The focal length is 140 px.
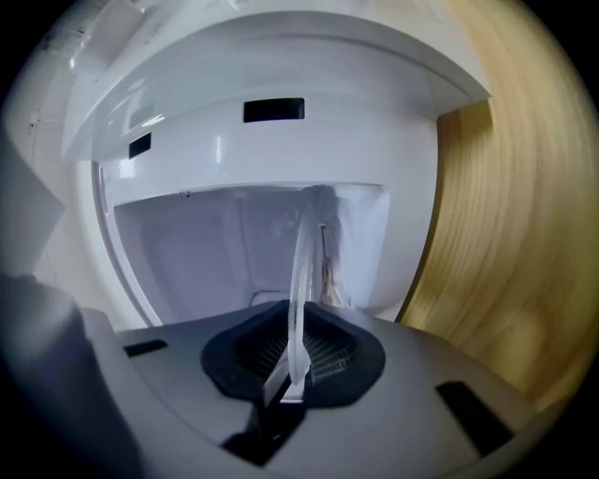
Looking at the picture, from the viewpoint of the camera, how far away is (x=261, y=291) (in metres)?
0.38
